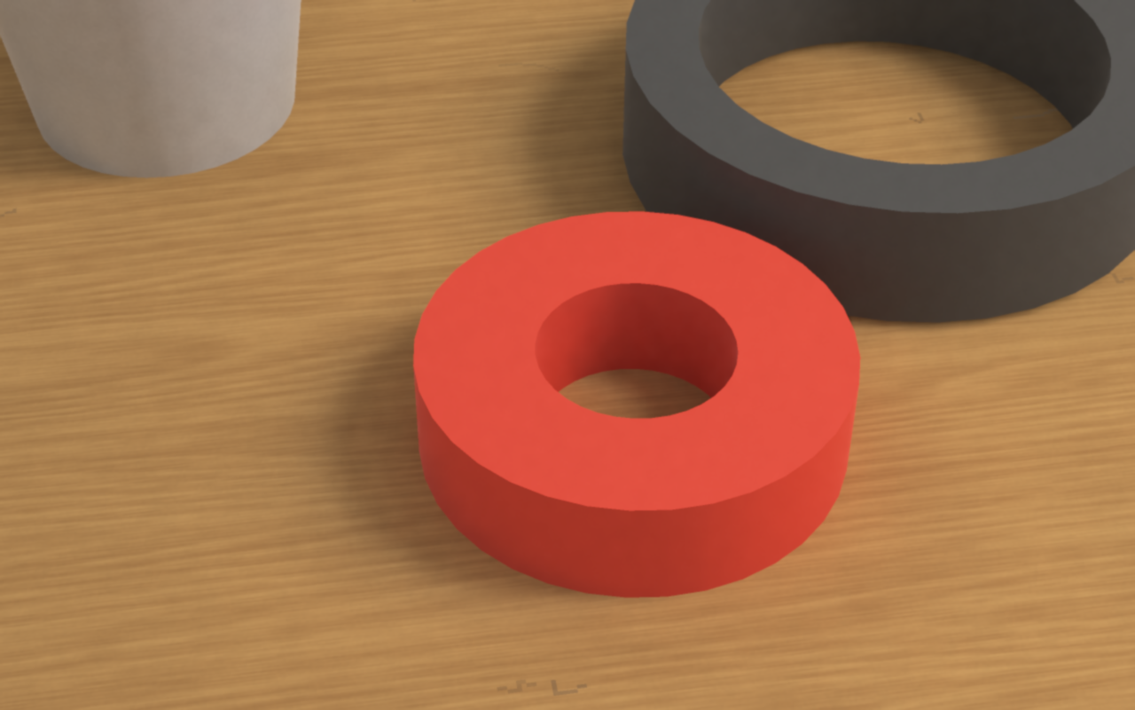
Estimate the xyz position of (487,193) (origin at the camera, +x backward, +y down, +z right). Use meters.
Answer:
(-0.363, -0.030, -0.015)

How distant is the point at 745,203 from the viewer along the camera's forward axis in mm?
330

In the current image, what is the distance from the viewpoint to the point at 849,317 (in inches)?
13.25

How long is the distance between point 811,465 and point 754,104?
0.120 metres

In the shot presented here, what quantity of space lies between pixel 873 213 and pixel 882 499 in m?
0.049

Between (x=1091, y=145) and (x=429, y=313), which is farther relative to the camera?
(x=1091, y=145)

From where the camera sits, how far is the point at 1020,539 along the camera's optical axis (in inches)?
11.72

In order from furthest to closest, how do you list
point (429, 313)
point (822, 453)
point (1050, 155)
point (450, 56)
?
1. point (450, 56)
2. point (1050, 155)
3. point (429, 313)
4. point (822, 453)

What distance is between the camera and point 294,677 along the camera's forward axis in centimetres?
27.7

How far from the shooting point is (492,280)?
314 millimetres

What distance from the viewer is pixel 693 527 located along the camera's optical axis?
27.9 centimetres

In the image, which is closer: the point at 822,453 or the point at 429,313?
the point at 822,453

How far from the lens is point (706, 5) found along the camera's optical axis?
0.366m

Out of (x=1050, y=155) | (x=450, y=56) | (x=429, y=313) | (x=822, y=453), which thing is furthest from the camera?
(x=450, y=56)

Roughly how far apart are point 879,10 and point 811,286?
0.343 ft

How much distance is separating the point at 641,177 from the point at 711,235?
37 millimetres

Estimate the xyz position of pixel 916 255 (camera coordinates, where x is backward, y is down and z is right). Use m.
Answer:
(-0.324, -0.017, 0.059)

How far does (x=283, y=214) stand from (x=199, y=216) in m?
0.016

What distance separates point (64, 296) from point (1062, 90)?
0.196 m

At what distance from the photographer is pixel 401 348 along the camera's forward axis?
1.083 ft

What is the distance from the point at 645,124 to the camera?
347 mm

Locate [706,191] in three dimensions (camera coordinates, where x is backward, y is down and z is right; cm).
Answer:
(-33.6, -2.9, 2.4)

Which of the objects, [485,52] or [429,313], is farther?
[485,52]
